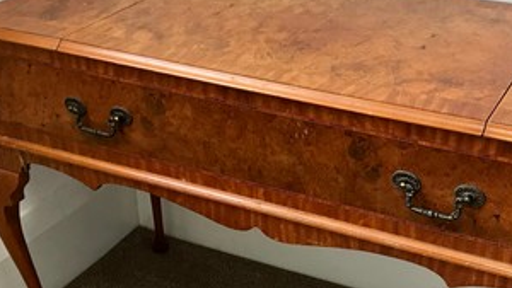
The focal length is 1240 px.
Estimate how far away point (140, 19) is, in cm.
210.1
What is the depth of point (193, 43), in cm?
200.9
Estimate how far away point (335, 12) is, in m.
2.131
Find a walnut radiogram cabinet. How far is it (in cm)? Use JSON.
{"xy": [354, 133], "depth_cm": 187.3}
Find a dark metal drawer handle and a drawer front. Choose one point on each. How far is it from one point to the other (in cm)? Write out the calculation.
Dark metal drawer handle: at (459, 196), depth ≈ 183.6 cm
Drawer front: at (320, 161), depth ≈ 192.7 cm
Gap across the image ≈ 21.5 cm
Depth gap = 192.7 − 183.6 = 9.1 cm
Straight-line distance = √(gap across the image² + depth gap²) = √(21.5² + 9.1²) = 23.3 cm
